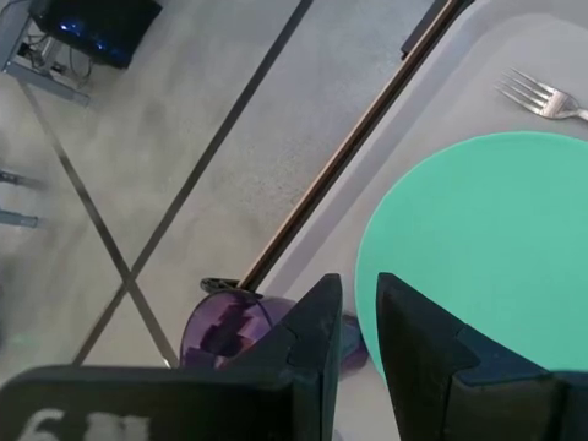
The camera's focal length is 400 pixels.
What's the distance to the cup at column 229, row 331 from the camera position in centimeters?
29.2
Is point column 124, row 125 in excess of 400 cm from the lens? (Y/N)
N
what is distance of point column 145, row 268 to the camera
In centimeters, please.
214.4
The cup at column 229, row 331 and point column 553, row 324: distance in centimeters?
24.5
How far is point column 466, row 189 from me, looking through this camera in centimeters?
33.7
